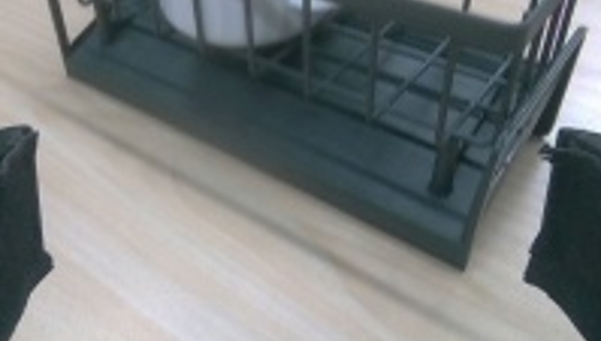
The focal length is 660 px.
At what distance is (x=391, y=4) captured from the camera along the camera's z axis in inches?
8.01

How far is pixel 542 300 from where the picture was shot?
0.25 metres

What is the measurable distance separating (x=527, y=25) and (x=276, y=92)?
0.14 metres

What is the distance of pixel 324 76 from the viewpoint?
0.30m

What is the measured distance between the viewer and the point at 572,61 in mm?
281

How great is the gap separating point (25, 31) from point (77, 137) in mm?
115

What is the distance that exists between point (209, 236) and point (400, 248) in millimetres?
75

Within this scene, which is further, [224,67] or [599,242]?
[224,67]

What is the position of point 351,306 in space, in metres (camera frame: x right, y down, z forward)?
(0.018, 0.049, 0.246)

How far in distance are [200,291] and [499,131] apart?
120 mm

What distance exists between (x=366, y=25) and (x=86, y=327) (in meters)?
0.18

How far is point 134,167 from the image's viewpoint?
0.30 metres

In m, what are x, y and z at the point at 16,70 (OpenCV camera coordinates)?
(-0.160, -0.056, 0.351)

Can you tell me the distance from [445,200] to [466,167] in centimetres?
1.7

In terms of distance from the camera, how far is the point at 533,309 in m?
0.25

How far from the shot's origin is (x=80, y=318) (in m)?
0.24

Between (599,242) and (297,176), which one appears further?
(297,176)

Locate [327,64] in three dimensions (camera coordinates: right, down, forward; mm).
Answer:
(12, -49, 303)

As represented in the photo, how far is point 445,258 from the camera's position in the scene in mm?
259

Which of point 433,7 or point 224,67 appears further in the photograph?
point 224,67

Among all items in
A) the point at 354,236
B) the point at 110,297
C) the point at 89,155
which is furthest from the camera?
the point at 89,155

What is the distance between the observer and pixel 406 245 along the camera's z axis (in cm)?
26.6

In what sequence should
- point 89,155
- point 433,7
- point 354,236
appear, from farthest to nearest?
point 89,155 → point 354,236 → point 433,7
